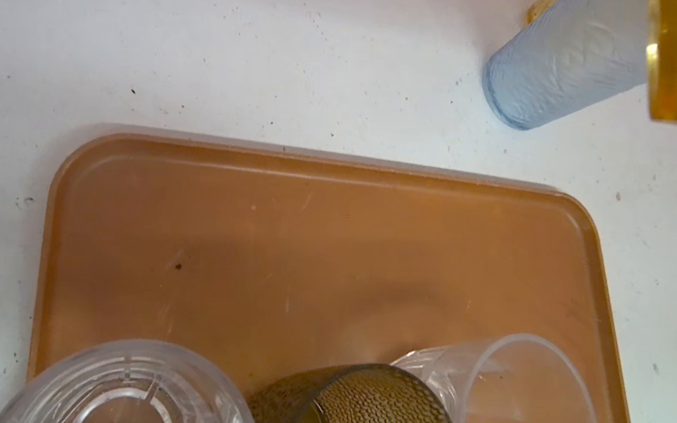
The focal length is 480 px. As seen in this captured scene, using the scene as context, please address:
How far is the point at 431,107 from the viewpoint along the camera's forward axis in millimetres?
360

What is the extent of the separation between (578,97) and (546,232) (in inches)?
3.88

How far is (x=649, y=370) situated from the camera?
15.85 inches

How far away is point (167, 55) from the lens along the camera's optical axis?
27.6 cm

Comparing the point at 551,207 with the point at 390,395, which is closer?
the point at 390,395

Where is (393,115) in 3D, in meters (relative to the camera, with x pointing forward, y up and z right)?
(0.342, 0.064, 0.039)

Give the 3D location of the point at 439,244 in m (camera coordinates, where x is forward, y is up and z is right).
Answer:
(0.330, -0.020, 0.068)

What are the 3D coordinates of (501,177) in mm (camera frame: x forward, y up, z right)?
(376, 25, 126)

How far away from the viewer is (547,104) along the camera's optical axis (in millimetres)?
354

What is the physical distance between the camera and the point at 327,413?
254 millimetres

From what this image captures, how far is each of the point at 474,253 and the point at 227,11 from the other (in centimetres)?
22.3

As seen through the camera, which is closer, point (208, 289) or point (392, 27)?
point (208, 289)

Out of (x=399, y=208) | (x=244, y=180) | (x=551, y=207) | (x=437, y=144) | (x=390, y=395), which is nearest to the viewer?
(x=390, y=395)

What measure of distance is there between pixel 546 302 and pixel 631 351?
10.0 centimetres

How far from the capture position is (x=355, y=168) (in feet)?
1.00

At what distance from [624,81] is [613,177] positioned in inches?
5.90

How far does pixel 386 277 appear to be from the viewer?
0.30 meters

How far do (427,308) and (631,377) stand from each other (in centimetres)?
20.1

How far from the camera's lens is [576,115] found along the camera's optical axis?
1.429ft

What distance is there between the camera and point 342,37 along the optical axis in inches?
13.25

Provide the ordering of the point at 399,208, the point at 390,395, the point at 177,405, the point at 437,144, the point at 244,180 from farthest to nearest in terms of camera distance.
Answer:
the point at 437,144
the point at 399,208
the point at 244,180
the point at 177,405
the point at 390,395

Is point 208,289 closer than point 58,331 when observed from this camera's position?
No

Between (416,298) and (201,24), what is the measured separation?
207 mm
